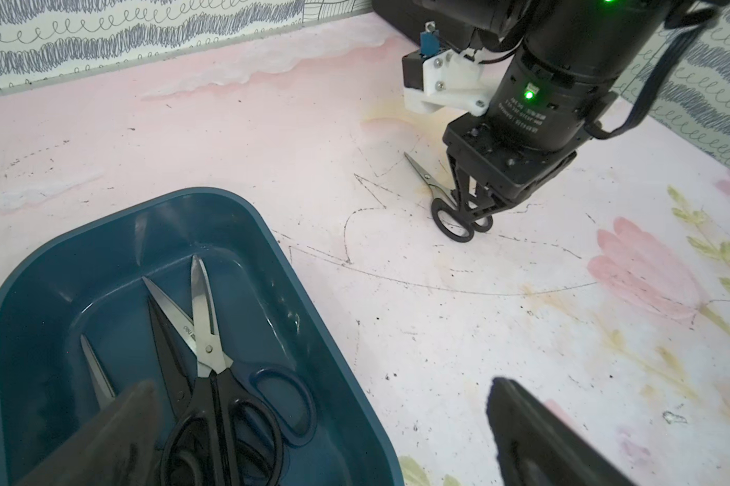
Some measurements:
<question>How far forward along the tool axis does the blue-handled scissors at (x=251, y=372) sit relative to the gripper's fingertips?
[1] 166 millimetres
[2] 108 millimetres</question>
<answer>2</answer>
<question>To get my fingers lined up with the blue-handled scissors at (x=251, y=372), which way and how far do I move sideways?
[1] 51 millimetres to the right
[2] 51 millimetres to the left</question>
<answer>2</answer>
